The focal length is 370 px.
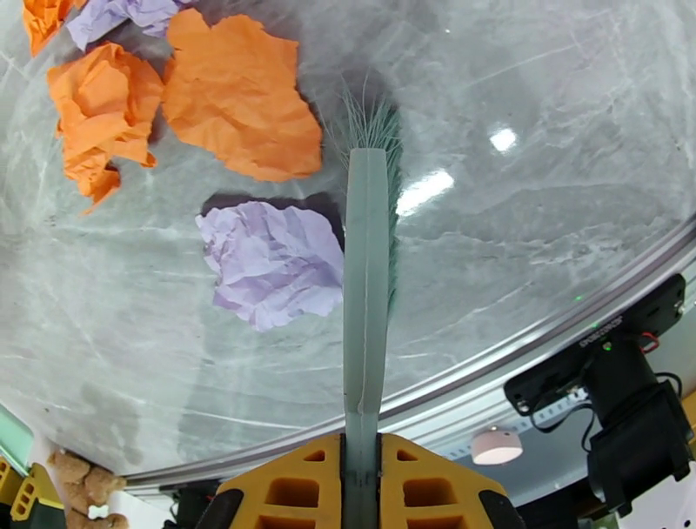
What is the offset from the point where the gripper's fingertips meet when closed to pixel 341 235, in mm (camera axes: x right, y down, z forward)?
(-11, -65, 100)

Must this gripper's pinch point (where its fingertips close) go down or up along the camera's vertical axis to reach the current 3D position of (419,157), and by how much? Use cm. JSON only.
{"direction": "up", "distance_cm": 10.0}

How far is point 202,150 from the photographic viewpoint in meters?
0.158

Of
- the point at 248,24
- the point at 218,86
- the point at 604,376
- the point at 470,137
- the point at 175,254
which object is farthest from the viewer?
the point at 604,376

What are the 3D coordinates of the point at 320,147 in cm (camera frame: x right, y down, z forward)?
(-1.7, -5.4, 16.1)

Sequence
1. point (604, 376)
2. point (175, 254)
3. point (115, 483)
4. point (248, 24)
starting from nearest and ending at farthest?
point (248, 24)
point (175, 254)
point (604, 376)
point (115, 483)

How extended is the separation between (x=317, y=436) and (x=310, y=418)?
0.125ft

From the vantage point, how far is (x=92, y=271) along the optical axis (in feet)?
0.652

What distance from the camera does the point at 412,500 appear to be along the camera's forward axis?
70 mm

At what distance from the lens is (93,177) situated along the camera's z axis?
0.481ft

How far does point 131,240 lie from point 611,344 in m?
0.357

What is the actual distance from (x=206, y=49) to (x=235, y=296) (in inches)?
5.59

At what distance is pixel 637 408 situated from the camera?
18.0cm

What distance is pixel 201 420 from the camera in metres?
0.312

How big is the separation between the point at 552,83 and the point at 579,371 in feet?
0.773

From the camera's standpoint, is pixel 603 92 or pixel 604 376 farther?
pixel 604 376

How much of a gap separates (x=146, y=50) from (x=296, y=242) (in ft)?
0.423

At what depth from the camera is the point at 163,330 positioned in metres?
0.232

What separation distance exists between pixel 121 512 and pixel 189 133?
0.837 m

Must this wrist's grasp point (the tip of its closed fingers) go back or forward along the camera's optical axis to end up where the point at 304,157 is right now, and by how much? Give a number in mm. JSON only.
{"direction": "forward", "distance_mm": 72}

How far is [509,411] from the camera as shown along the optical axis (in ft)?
1.029

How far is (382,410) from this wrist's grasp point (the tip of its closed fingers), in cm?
22.6

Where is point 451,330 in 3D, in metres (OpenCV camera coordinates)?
(0.063, 0.043, 0.237)

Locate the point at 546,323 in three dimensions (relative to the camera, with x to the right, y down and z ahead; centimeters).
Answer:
(13.8, 4.1, 23.9)

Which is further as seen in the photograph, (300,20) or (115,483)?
(115,483)

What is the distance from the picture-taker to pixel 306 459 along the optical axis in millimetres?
74
